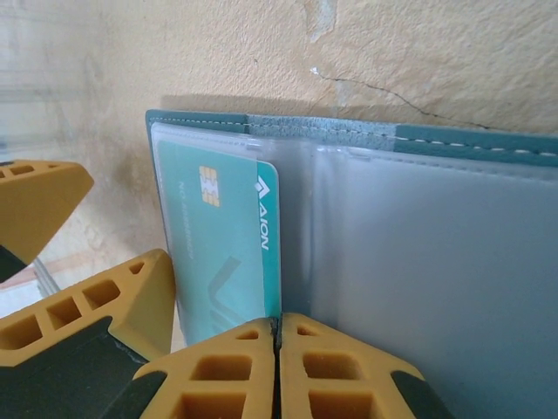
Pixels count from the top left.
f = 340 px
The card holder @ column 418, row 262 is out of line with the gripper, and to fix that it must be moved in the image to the left.
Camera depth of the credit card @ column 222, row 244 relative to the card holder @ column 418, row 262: farther.
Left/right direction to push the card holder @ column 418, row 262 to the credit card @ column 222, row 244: left.
